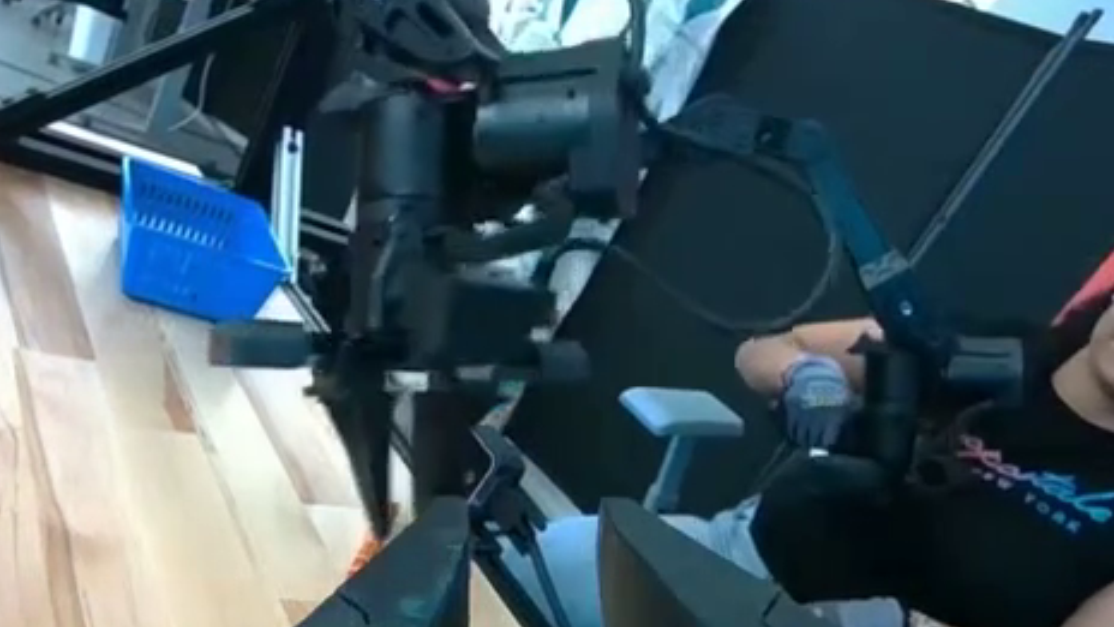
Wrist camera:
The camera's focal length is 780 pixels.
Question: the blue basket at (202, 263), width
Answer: 11.1 centimetres, roughly.

